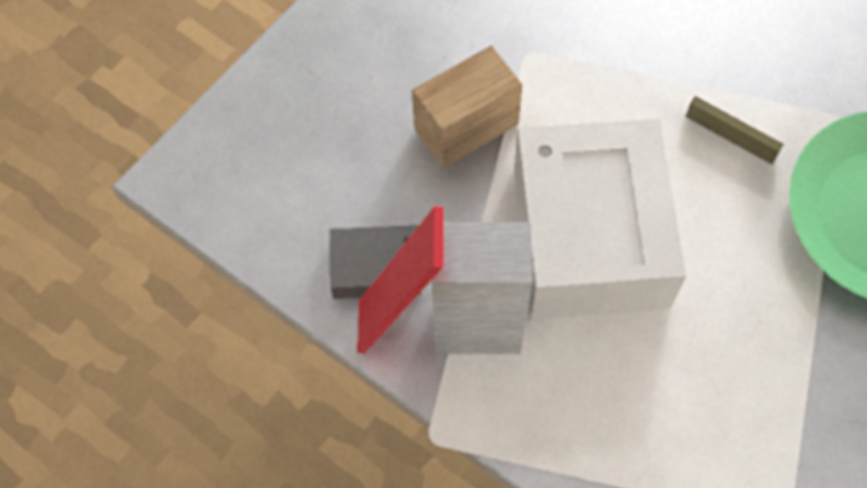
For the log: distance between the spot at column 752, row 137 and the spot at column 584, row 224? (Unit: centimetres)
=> 19.1 cm.
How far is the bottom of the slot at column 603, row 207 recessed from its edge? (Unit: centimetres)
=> 0.3 cm.
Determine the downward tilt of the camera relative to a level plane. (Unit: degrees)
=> 65 degrees.
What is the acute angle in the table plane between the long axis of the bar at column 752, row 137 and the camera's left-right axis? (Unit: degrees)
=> 34 degrees.
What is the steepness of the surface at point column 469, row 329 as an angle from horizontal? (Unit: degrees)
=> 90 degrees.
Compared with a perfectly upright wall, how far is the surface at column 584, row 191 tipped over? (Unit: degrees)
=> 90 degrees.
